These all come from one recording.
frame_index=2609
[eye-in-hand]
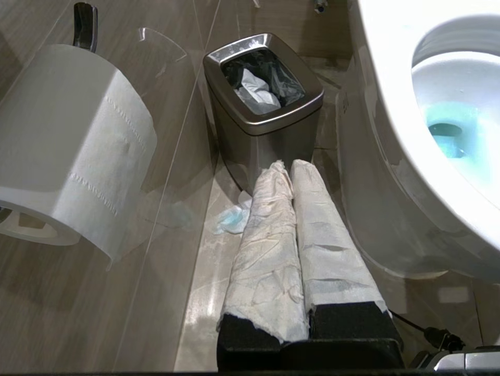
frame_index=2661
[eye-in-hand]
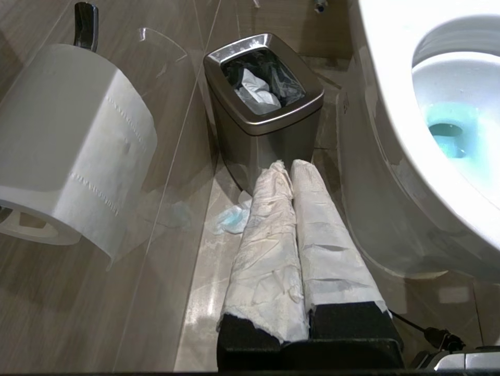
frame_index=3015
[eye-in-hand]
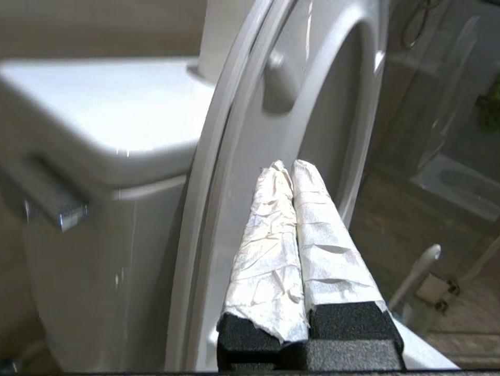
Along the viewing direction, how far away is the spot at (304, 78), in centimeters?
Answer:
26 cm.
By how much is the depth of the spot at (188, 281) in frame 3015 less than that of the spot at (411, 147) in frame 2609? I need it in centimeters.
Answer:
16 cm.
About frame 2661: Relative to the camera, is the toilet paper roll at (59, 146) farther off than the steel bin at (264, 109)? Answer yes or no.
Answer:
No.
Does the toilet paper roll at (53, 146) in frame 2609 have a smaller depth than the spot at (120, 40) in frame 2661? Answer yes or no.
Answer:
Yes.
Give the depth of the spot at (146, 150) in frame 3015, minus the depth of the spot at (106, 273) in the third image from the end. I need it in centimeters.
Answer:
-21 cm.
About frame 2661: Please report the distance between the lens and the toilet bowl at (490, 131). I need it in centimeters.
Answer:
61 cm.
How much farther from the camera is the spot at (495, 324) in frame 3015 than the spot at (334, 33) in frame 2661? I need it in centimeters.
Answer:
15 cm.
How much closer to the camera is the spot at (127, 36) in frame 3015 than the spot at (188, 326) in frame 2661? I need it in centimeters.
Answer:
27 cm.
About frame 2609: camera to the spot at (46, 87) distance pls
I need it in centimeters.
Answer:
20 cm.
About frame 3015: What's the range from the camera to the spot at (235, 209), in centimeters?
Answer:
24 cm.
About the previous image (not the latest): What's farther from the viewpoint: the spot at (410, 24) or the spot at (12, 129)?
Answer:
The spot at (410, 24).
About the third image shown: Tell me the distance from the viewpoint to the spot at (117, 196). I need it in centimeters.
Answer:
22 cm.
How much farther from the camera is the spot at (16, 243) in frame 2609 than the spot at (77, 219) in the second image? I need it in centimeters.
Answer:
8 cm.
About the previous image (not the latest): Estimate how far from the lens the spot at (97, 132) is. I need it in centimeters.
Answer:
20 cm.
